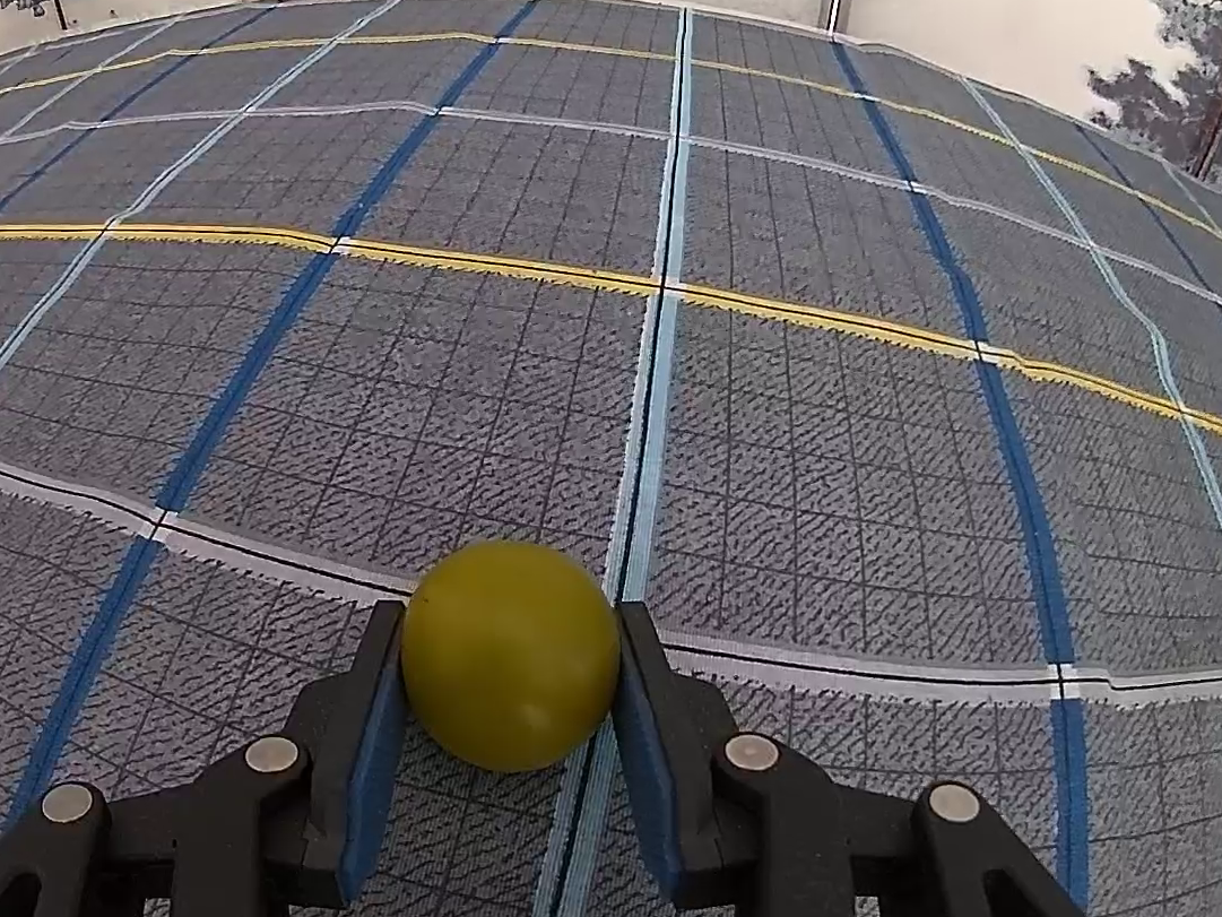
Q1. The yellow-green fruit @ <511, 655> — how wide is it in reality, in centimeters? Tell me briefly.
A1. The true width of the yellow-green fruit @ <511, 655> is 3.2 centimeters.

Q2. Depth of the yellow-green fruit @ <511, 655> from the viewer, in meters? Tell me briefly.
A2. Measured from the camera, the yellow-green fruit @ <511, 655> is 0.094 meters away.

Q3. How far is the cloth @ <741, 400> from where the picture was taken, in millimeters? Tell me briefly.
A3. Looking through the camera, the cloth @ <741, 400> is about 166 millimeters away.

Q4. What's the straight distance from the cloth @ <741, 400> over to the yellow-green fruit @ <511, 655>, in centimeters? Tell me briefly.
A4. The distance from the cloth @ <741, 400> to the yellow-green fruit @ <511, 655> is 10.1 centimeters.

